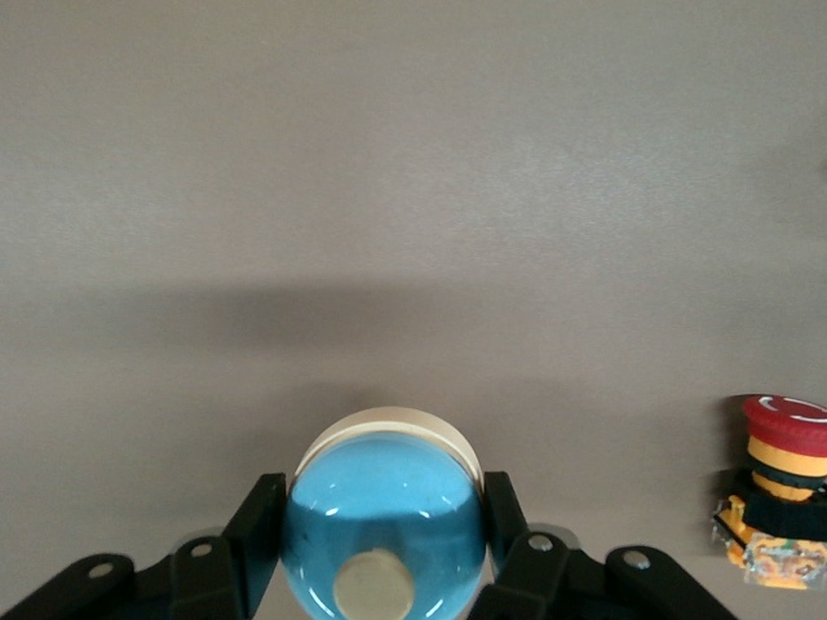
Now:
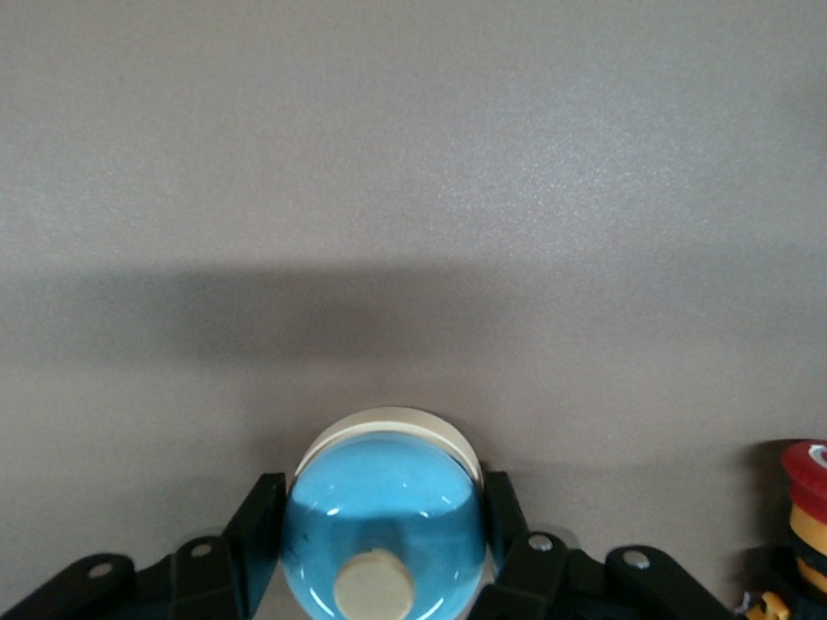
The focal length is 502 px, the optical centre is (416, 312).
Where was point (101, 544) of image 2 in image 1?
[275, 466]
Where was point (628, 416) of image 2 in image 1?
[639, 378]
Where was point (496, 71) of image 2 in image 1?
[552, 148]
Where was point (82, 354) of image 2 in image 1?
[268, 335]
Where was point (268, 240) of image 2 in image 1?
[397, 259]
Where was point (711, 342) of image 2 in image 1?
[696, 328]
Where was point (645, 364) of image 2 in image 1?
[651, 343]
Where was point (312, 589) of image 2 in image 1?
moved
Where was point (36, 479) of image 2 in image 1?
[233, 421]
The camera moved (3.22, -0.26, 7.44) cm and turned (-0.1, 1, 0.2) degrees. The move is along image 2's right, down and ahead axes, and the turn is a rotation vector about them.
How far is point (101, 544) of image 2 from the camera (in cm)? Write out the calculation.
In image 1: (275, 466)
Lens distortion: small
Corrected for the turn = (275, 466) rotated by (0.1, -1, -0.2) degrees = (266, 466)
Shift in x = 266 - 101 = 165 px
Pixels from centre = 266 - 416 = -150 px
Depth = (focal length * move right - pixels from centre * move ahead) / shift = (502 * 3.22 - (-150) * 7.44) / 165 = (1616.44 - (-1116)) / 165 = 2732.44 / 165 = 16.6 cm
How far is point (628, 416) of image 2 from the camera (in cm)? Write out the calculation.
In image 1: (639, 378)
Lens distortion: small
Corrected for the turn = (639, 378) rotated by (0.1, -1, -0.2) degrees = (629, 376)
Shift in y = 376 - 416 = -40 px
Pixels from centre = 376 - 312 = 64 px
Depth = (focal length * move down - pixels from centre * move ahead) / shift = (502 * (-0.26) - 64 * 7.44) / (-40) = (-130.52 - 476.16) / (-40) = -606.68 / (-40) = 15.2 cm
